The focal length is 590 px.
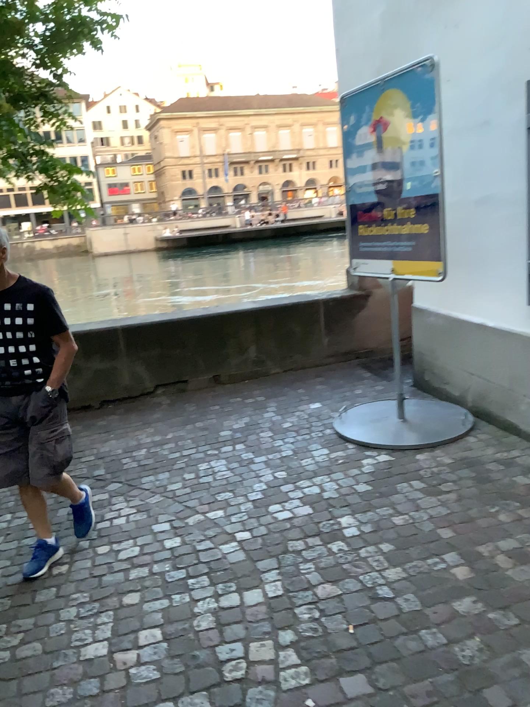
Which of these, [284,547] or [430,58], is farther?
[430,58]

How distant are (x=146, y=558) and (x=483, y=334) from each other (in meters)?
2.55

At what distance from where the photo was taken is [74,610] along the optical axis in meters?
2.41

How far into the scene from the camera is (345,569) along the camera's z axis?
249 cm

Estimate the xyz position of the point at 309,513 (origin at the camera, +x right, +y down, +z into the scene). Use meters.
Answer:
(0.23, 0.86, 3.03)

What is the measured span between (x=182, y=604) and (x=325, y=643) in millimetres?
628

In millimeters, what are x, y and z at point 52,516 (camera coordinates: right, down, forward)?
(-1194, 964, 3330)

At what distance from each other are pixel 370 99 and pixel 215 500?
2.75m

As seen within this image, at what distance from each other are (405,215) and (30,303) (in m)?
2.32

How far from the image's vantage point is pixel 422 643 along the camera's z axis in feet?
6.59

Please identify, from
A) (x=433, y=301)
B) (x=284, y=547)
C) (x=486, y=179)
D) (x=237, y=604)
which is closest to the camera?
(x=237, y=604)

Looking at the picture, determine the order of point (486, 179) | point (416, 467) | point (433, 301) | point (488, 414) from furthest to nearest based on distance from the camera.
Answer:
point (433, 301)
point (488, 414)
point (486, 179)
point (416, 467)

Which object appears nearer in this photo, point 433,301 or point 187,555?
point 187,555

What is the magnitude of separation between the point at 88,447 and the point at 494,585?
121 inches

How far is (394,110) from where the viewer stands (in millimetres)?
3637

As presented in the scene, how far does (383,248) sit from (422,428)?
123 centimetres

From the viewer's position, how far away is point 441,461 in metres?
3.45

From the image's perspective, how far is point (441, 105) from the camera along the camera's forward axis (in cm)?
398

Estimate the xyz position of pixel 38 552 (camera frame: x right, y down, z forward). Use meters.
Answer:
(-1.06, 0.97, 2.78)

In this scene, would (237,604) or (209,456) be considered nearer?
(237,604)

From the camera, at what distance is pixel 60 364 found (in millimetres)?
2652

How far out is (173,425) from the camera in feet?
15.3

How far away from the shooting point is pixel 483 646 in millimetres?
1966
